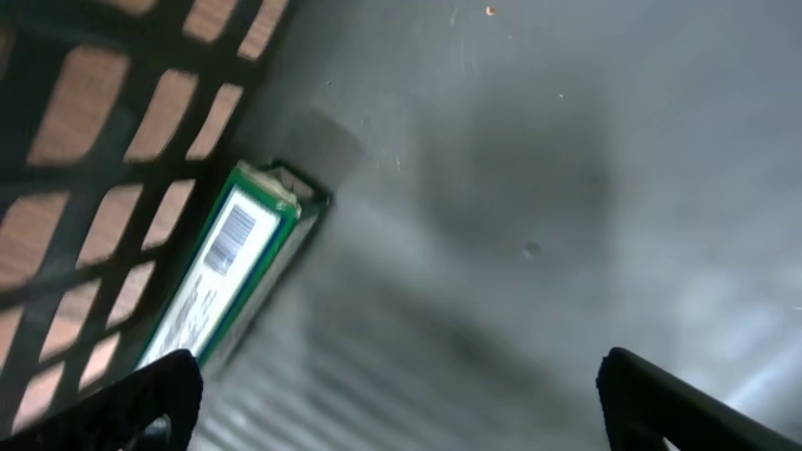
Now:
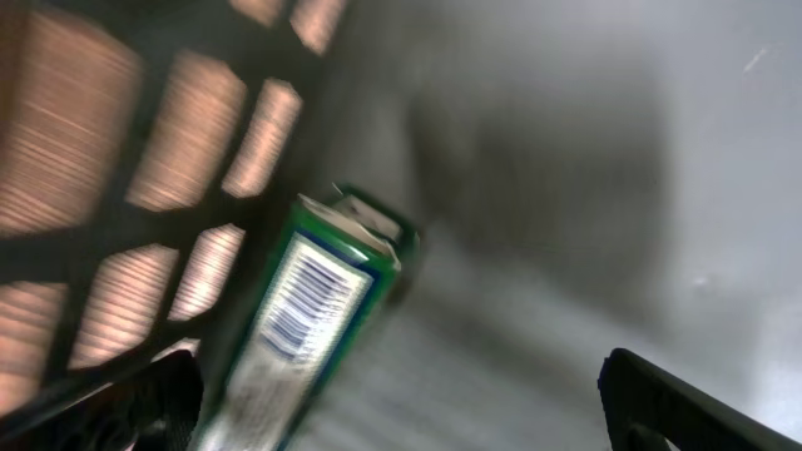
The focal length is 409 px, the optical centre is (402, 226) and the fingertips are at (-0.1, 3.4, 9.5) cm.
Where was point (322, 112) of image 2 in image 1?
[263, 105]
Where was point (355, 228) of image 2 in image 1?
[275, 184]
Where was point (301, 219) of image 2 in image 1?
[239, 177]
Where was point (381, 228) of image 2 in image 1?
[297, 190]
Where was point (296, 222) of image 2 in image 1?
[235, 179]
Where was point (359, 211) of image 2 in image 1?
[283, 177]
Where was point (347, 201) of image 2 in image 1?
[277, 170]
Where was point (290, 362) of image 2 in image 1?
[222, 276]
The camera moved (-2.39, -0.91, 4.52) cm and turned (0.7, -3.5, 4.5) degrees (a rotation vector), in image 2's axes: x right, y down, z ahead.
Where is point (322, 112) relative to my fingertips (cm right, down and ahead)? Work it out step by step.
In image 1: (263, 105)
Lens distortion: small
Without the rotation = (263, 105) rotated by (-0.7, 3.5, -4.5) degrees = (282, 123)
Parallax in x = 282 - 322 = -40 px
Pixels from centre = 282 - 402 = -120 px
Depth = (focal length × move right - pixels from centre × move ahead) / parallax = (409 × (-2.39) - (-120) × 4.52) / (-40) = (-977.51 - (-542.4)) / (-40) = -435.11 / (-40) = 10.9 cm
Right of the camera = (x - centre x) × depth / focal length = (322 - 402) × 10.9 / 409 = -2.1 cm
Down from the camera = (y - centre y) × depth / focal length = (112 - 226) × 10.9 / 409 = -3.0 cm
From the fingertips = (right, down, depth) - fingertips = (-2.1, -3.0, 10.9) - (-0.1, 3.4, 9.5) = (-2.0, -6.4, 1.4) cm
Between the fingers? no
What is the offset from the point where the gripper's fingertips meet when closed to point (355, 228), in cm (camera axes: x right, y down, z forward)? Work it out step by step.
In image 1: (275, 184)
Lens distortion: small
Without the rotation = (275, 184) rotated by (-0.7, 3.5, -4.5) degrees = (299, 199)
Parallax in x = 299 - 355 = -56 px
Pixels from centre = 299 - 402 = -103 px
Depth = (focal length × move right - pixels from centre × move ahead) / parallax = (409 × (-2.39) - (-103) × 4.52) / (-56) = (-977.51 - (-465.56)) / (-56) = -511.95 / (-56) = 9.1 cm
Right of the camera = (x - centre x) × depth / focal length = (355 - 402) × 9.1 / 409 = -1.0 cm
Down from the camera = (y - centre y) × depth / focal length = (228 - 226) × 9.1 / 409 = 0.0 cm
From the fingertips = (right, down, depth) - fingertips = (-1.0, 0.0, 9.1) - (-0.1, 3.4, 9.5) = (-0.9, -3.4, -0.4) cm
Between the fingers? no
